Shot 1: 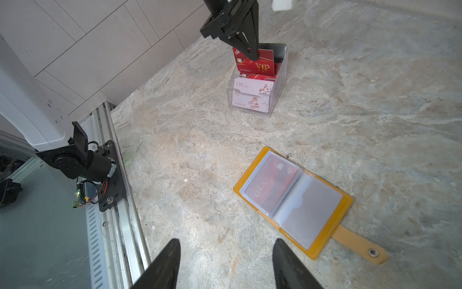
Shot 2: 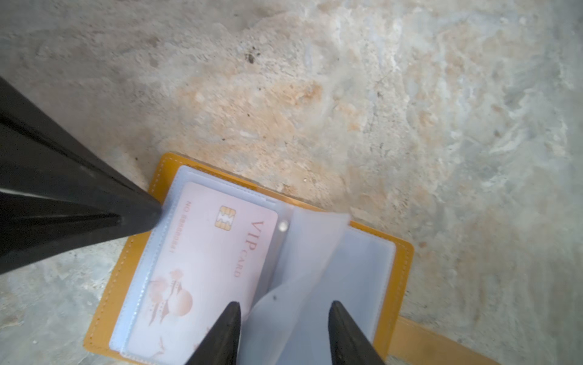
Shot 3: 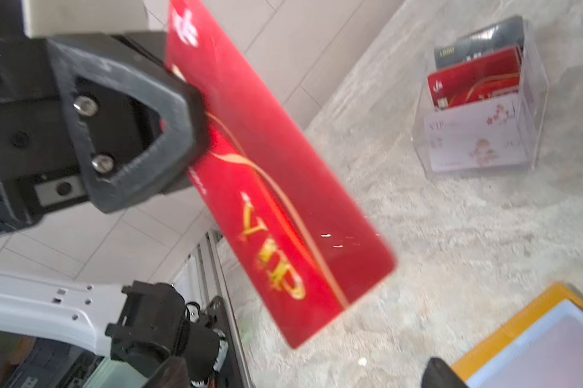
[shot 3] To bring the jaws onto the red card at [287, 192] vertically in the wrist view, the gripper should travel 0.050 meters up.
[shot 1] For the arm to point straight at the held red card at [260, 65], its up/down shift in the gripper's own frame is 0.093 meters up.
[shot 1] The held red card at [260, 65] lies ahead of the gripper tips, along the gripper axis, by 0.319 meters.
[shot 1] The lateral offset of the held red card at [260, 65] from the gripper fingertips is 0.082 meters to the right.
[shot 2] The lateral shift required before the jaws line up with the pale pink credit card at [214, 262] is 0.035 meters to the left.
